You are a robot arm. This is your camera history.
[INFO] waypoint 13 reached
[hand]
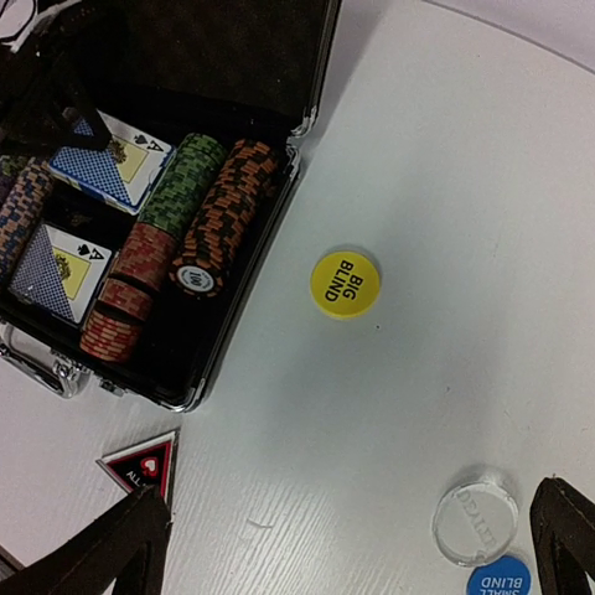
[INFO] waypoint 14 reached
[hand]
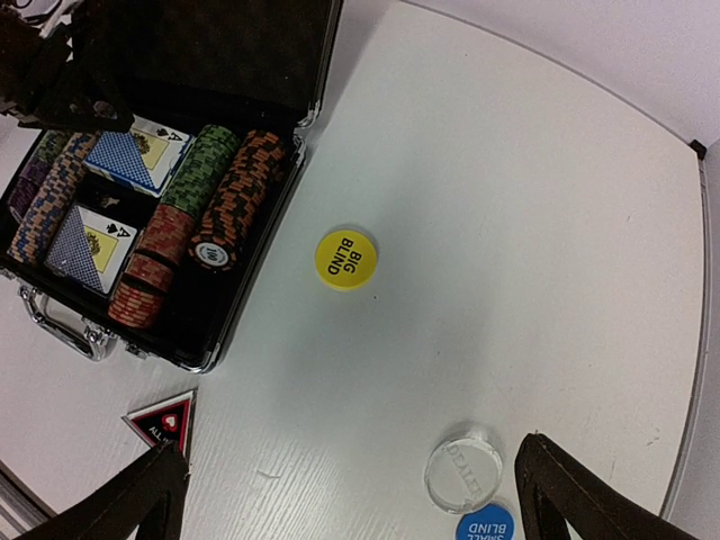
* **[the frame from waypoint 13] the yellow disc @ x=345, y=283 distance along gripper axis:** 22.1 cm
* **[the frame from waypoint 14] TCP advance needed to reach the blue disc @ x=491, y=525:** 7.1 cm
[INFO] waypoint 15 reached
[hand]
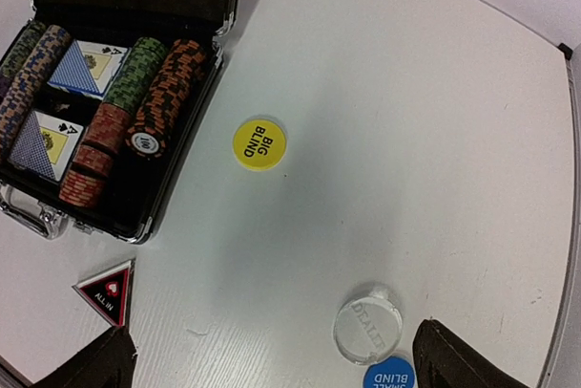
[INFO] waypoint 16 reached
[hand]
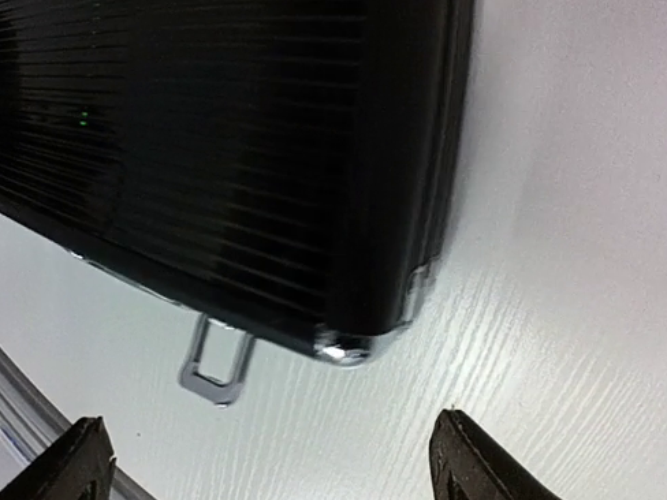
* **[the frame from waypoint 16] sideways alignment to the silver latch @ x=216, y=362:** left: 2.5 cm
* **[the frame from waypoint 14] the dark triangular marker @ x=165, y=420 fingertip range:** 23.3 cm
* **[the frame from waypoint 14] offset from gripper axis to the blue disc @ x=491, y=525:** right: 11.3 cm / down: 20.5 cm
